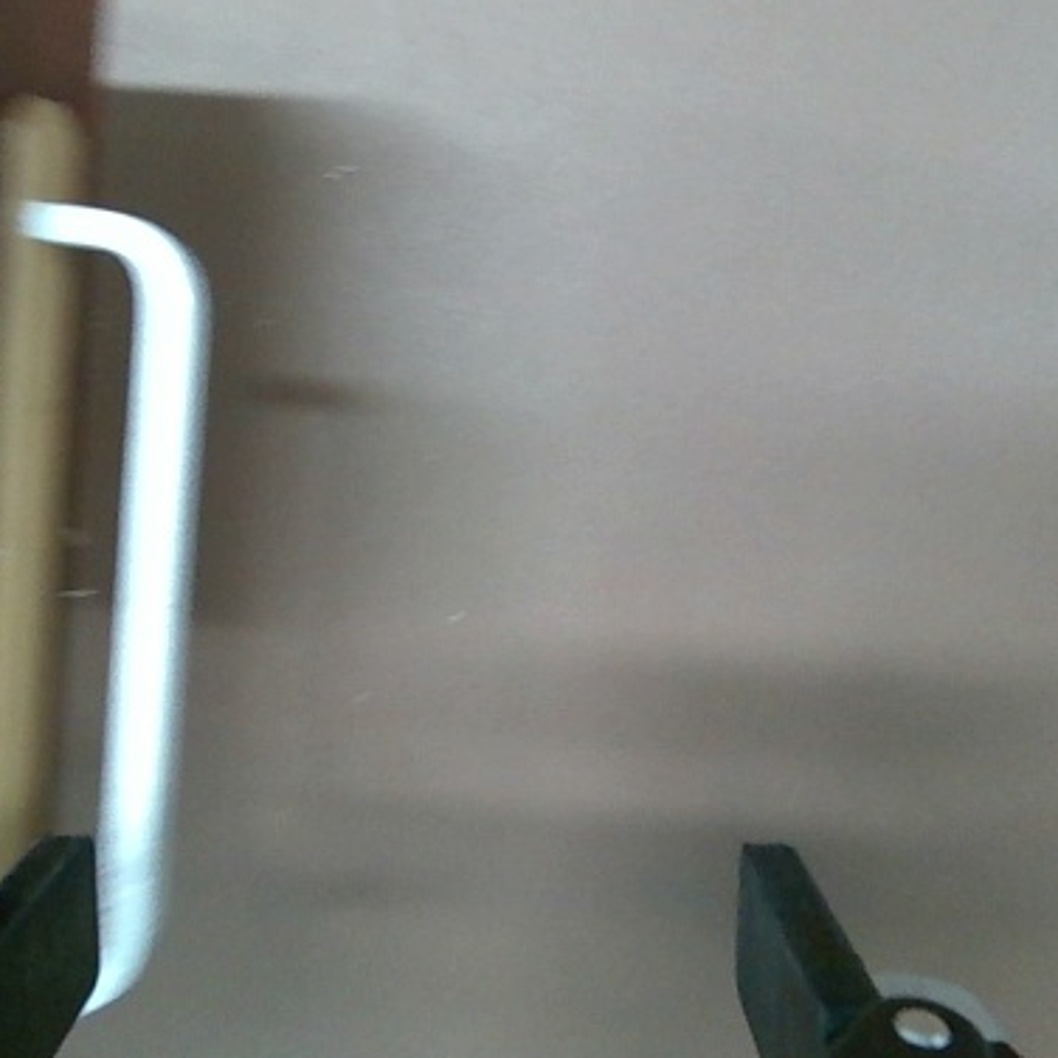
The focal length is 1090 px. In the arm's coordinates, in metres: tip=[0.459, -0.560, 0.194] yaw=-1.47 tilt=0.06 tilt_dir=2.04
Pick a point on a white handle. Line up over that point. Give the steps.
White handle: at (161, 445)
Spot straight below the gripper: (489, 579)
Error right in the picture ≈ -0.057 m
Error up in the picture ≈ 0.059 m
Picture right, in the arm's axes = (cos(yaw), sin(yaw)) = (cos(-1.47), sin(-1.47)) = (0.101, -0.995)
Picture up, in the arm's axes = (-sin(yaw), cos(yaw)) = (0.995, 0.101)
Move = error right * picture right + error up * picture up = -0.057 * (0.101, -0.995) + 0.059 * (0.995, 0.101) = (0.053, 0.063) m
Goal = tip + move = (0.459, -0.560) + (0.053, 0.063) = (0.512, -0.497) m
Length of the move = sqrt(0.053^2 + 0.063^2) = 0.082 m
Lined up before moving (within 0.02 m)? 0.082 >= 0.02, so no
